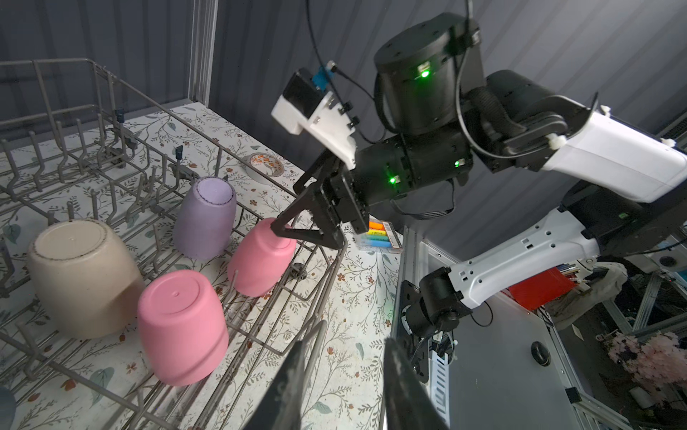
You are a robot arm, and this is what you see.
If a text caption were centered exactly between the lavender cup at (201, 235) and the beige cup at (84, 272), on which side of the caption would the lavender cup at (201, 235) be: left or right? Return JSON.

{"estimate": "right"}

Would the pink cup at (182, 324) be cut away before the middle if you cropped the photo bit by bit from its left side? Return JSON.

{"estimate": "yes"}

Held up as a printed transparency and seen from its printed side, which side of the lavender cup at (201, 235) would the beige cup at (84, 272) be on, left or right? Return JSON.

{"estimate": "left"}

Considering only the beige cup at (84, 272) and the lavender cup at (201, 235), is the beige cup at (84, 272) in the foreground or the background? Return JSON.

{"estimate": "the foreground"}

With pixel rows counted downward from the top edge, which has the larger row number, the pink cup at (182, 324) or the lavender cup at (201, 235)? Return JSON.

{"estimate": "the pink cup"}

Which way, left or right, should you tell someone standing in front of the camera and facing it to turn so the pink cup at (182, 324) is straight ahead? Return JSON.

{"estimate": "right"}

